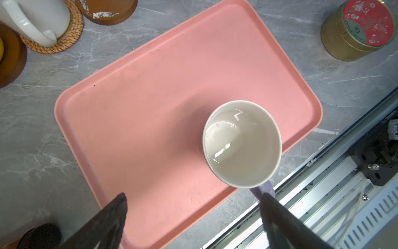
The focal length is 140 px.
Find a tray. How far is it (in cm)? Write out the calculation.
Position in the image: (150, 97)
Endpoints: (88, 184), (293, 64)
Span in the image = √((293 − 88)² + (184 − 64)²) = 238 px
True span ≈ 38.3 cm
Depth = focal length × true span / span in the image = 140 × 38.3 / 238 = 22.5 cm
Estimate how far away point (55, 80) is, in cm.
23.8
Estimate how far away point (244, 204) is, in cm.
22.5
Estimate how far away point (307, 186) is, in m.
0.24
